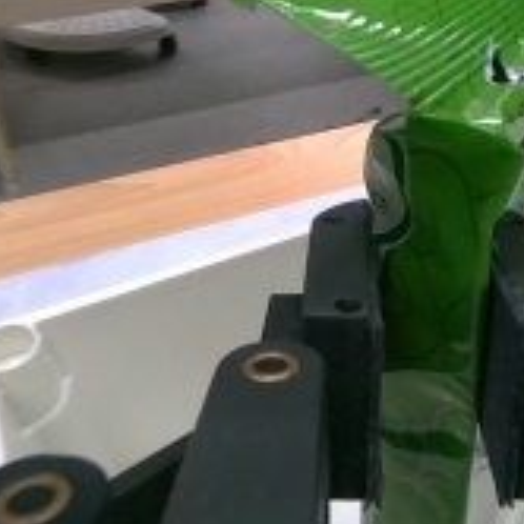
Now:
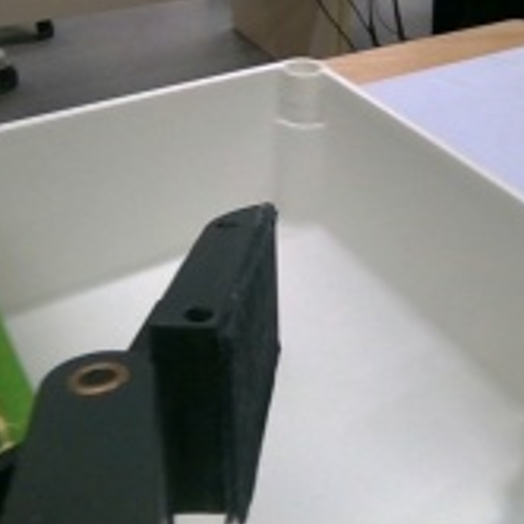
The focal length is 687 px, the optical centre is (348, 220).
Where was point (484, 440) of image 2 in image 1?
out of view
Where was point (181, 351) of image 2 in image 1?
on the gripper
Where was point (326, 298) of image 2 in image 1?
out of view
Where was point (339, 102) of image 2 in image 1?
out of view
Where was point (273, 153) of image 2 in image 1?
out of view
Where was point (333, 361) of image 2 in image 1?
out of view
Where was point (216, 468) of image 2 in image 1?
on the gripper
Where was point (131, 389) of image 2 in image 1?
on the gripper
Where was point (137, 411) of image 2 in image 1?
on the gripper
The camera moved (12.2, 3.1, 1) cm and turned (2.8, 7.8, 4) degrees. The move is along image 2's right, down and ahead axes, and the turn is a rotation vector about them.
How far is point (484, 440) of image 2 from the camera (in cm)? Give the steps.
In image 1: out of view, so can't triangulate
Estimated depth: about 24.2 cm
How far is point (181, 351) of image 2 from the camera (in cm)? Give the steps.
In image 1: it moves with the camera, so can't triangulate
Estimated depth: about 7.1 cm
